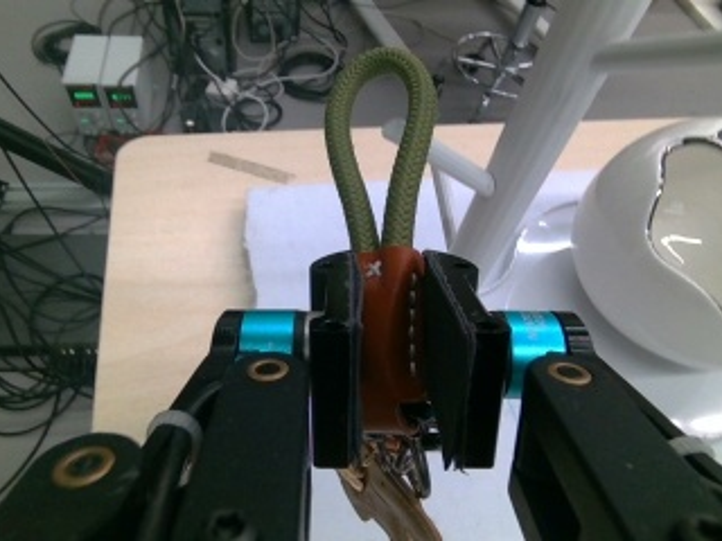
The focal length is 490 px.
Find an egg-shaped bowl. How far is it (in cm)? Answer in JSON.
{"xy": [700, 246], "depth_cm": 29.8}
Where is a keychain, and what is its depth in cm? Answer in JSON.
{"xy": [389, 327], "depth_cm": 9.6}
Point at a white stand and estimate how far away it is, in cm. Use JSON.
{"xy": [542, 125], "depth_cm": 14.6}
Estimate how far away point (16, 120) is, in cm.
129.5
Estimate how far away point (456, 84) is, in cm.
152.9
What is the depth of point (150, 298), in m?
0.303
